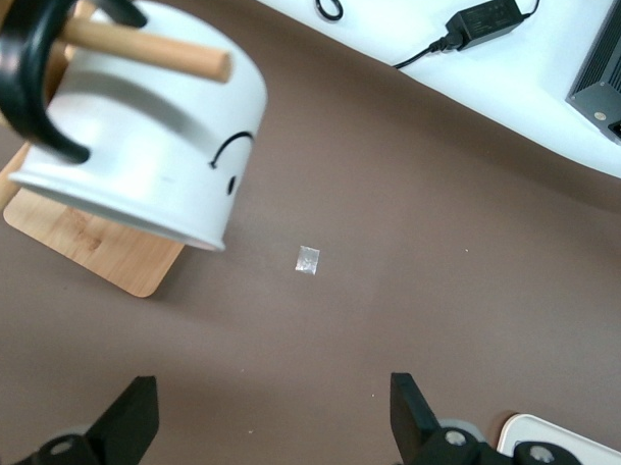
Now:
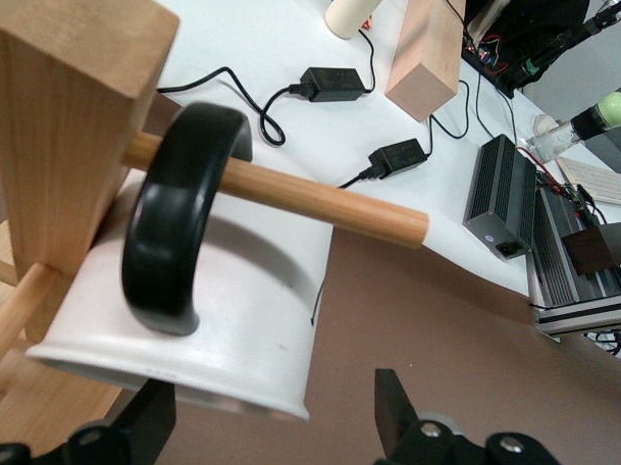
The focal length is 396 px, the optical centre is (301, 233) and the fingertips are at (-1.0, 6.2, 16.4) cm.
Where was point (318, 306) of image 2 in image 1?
[227, 156]
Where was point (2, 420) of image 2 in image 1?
[100, 260]
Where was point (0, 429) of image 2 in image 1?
[100, 266]
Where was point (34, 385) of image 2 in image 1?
[119, 237]
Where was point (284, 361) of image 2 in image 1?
[169, 191]
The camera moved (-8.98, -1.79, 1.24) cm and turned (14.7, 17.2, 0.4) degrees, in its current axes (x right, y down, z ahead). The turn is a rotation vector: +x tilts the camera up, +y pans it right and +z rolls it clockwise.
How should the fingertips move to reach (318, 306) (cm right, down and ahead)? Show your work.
In image 1: (227, 156)
Lens distortion: small
Without the rotation = (227, 156) rotated by (-14.7, -17.2, -0.4) degrees = (94, 258)
Shift in x = 94 - 318 = -224 px
Pixels from centre = 94 - 301 = -207 px
Depth = (focal length * move right - pixels from centre * move ahead) / shift = (396 * (-8.98) - (-207) * 1.24) / (-224) = (-3556.08 - (-256.68)) / (-224) = -3299.4 / (-224) = 14.7 cm
Right of the camera = (x - centre x) * depth / focal length = (318 - 301) * 14.7 / 396 = 0.6 cm
Down from the camera = (y - centre y) * depth / focal length = (306 - 233) * 14.7 / 396 = 2.7 cm
From the fingertips = (right, down, depth) - fingertips = (0.6, 2.7, 14.7) - (-1.0, 6.2, 16.4) = (1.6, -3.5, -1.7) cm
Is that point where the fingertips would close? no
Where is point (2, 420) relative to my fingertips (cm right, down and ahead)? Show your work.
In image 1: (100, 260)
Lens distortion: small
Without the rotation = (100, 260) rotated by (-14.7, -17.2, -0.4) degrees = (-104, 390)
Shift in x = -104 - 2 = -106 px
Pixels from centre = -104 - 301 = -405 px
Depth = (focal length * move right - pixels from centre * move ahead) / shift = (396 * (-8.98) - (-405) * 1.24) / (-106) = (-3556.08 - (-502.2)) / (-106) = -3053.88 / (-106) = 28.8 cm
Right of the camera ≈ -21.9 cm
Down from the camera ≈ 13.8 cm
From the fingertips = (right, down, depth) - fingertips = (-21.9, 13.8, 28.8) - (-1.0, 6.2, 16.4) = (-20.9, 7.6, 12.4) cm
Is that point where the fingertips would close? no
